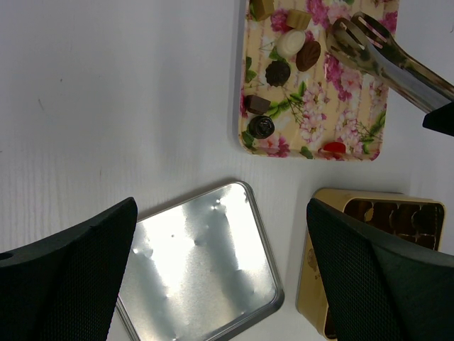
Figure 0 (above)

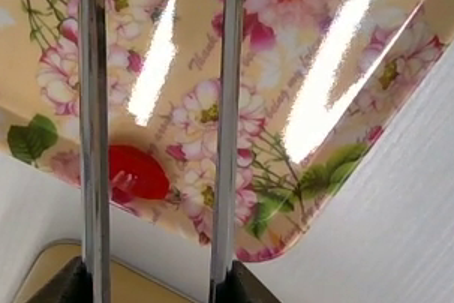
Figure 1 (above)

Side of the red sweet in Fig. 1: left.
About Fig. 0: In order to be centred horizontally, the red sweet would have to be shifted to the left.
